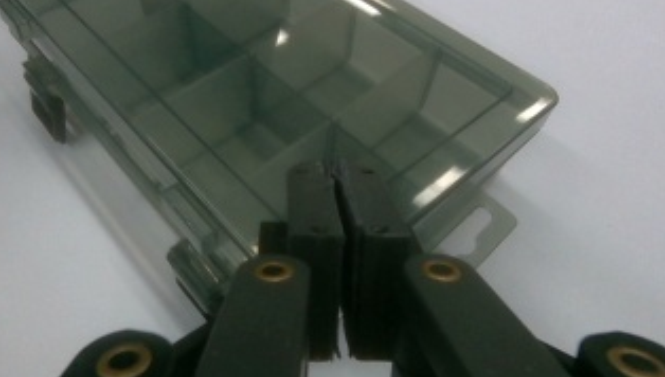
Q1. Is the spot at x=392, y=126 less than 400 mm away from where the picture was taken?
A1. yes

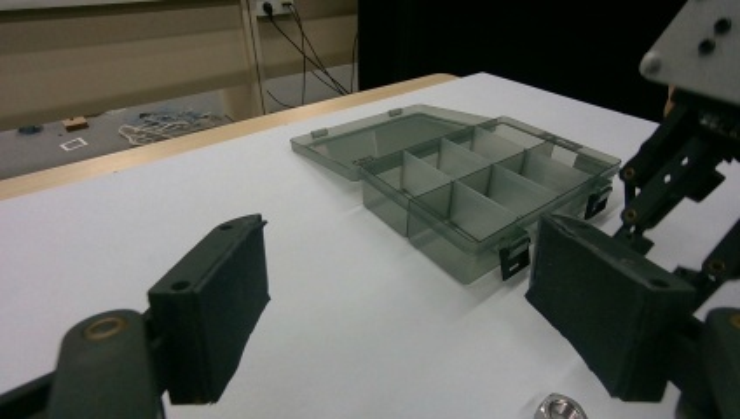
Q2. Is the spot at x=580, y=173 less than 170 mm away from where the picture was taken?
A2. no

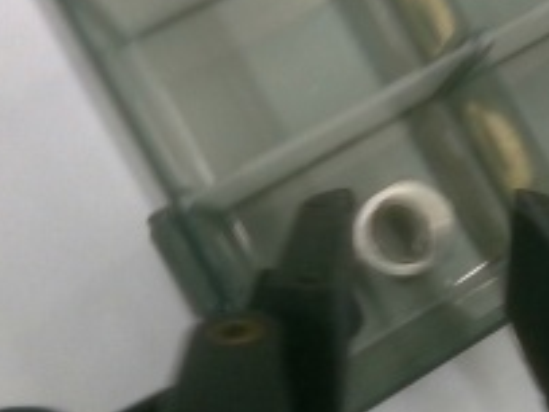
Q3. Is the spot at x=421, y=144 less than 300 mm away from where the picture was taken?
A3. yes

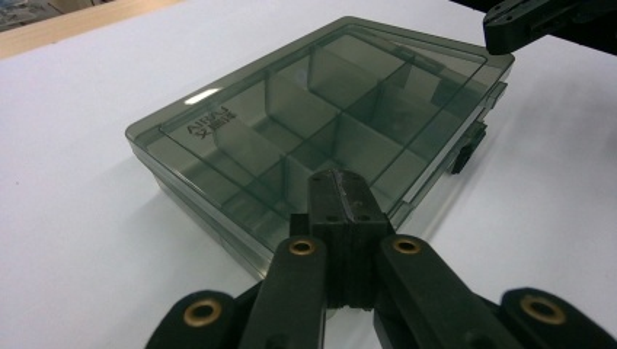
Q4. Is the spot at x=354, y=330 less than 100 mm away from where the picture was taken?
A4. no

